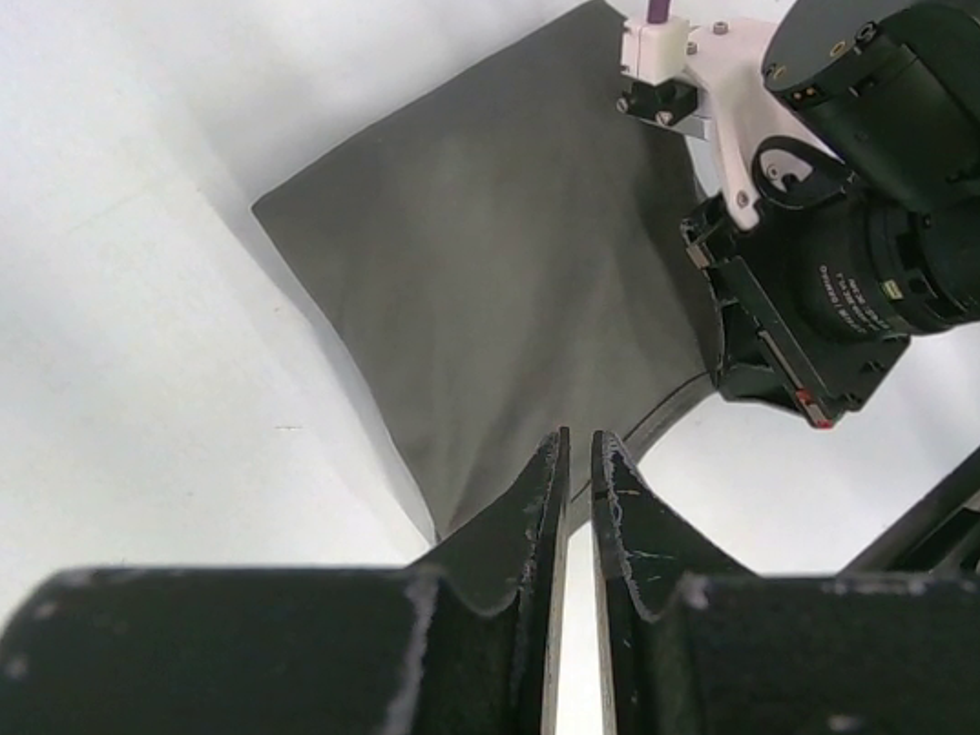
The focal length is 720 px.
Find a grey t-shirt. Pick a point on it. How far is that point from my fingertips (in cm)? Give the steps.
Where the fingertips would meet: pixel (577, 448), depth ≈ 14.9 cm
Grey t-shirt: pixel (490, 305), depth ≈ 30.6 cm
Ahead = object depth - fingertip depth = 30.6 - 14.9 = 15.7 cm
Right of the fingertips ≈ -4.0 cm
Down from the fingertips ≈ -4.2 cm
Straight-line distance = √(ahead² + right² + down²) = √(15.7² + (-4.0)² + (-4.2)²) = 16.7 cm
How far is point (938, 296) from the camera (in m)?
0.221
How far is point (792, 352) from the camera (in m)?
0.272
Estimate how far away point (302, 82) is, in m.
0.317
